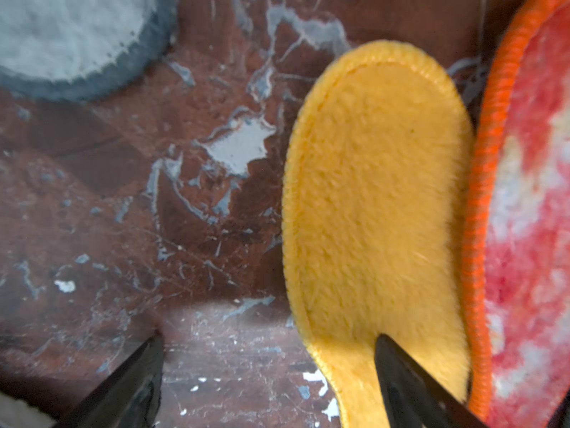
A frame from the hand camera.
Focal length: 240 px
Q1. vertical offset, wrist-cam image, gripper line to the fuzzy yellow-orange foot-shaped insole
Round it.
A1. Up 7 cm.

Q2. Looking at the image, how far left or right of the fingertips is the fuzzy yellow-orange foot-shaped insole? Round it.
A2. Right 3 cm.

